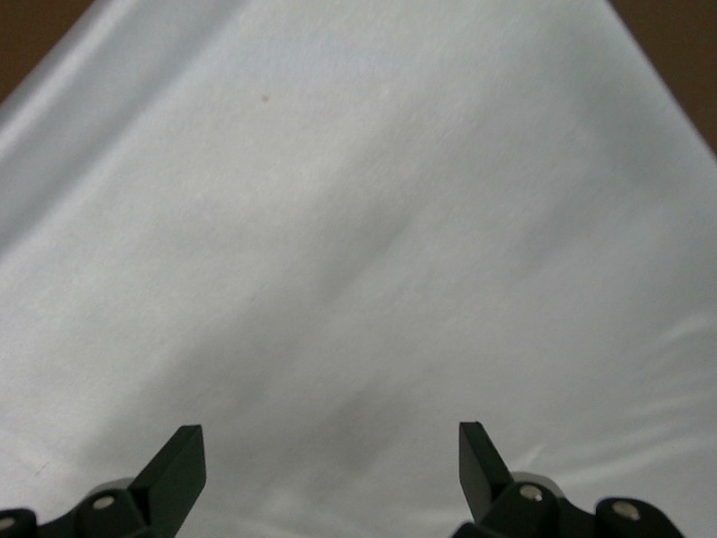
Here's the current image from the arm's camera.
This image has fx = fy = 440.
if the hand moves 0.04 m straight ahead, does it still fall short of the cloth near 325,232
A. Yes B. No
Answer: A
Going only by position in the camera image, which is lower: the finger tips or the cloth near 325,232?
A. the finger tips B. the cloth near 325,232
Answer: A
